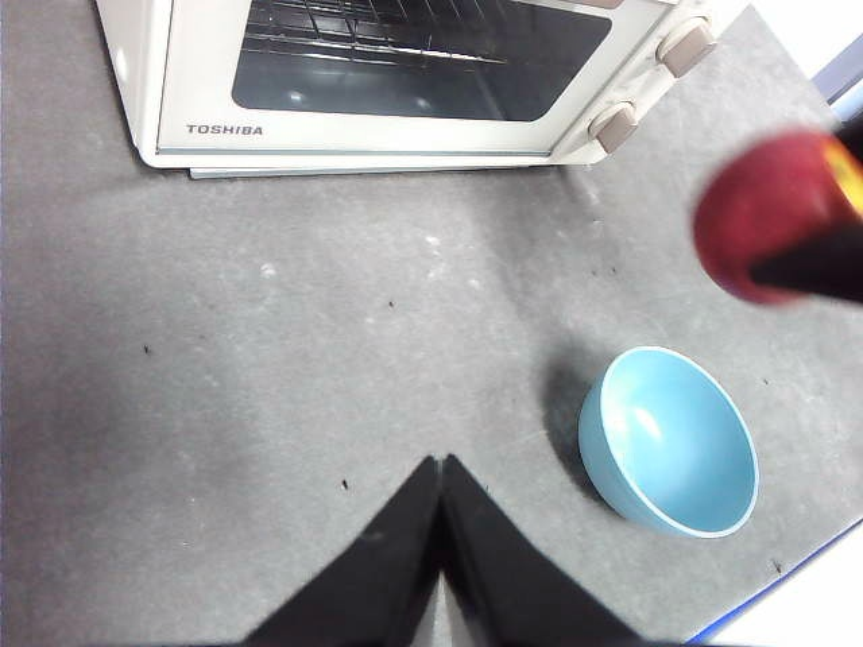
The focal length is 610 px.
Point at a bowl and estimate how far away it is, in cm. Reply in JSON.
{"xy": [670, 440], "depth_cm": 43.1}
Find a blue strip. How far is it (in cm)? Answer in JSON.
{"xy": [739, 612], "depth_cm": 40.5}
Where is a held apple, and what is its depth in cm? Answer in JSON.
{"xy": [769, 208], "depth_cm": 22.7}
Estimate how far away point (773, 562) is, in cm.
43.9
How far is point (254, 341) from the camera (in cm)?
34.7
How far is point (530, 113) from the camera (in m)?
0.44
